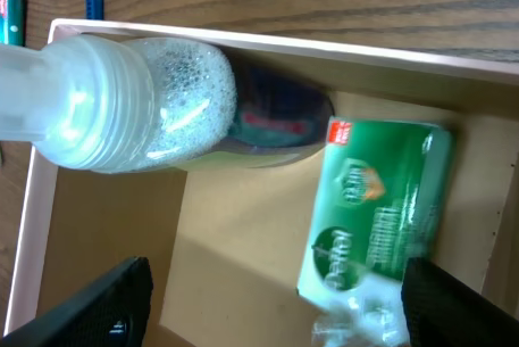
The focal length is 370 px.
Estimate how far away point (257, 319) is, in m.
0.220
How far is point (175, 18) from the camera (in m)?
0.265
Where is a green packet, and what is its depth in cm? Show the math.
Pixel: (374, 224)
Endpoints: (356, 312), (394, 122)
Size in the image = √((394 - 356)² + (312 - 122)²) = 194 px
Real size ≈ 8.2 cm
Distance from the camera = focal length × real size / size in the image = 370 × 8.2 / 194 = 15.6 cm
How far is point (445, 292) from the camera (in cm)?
7.2
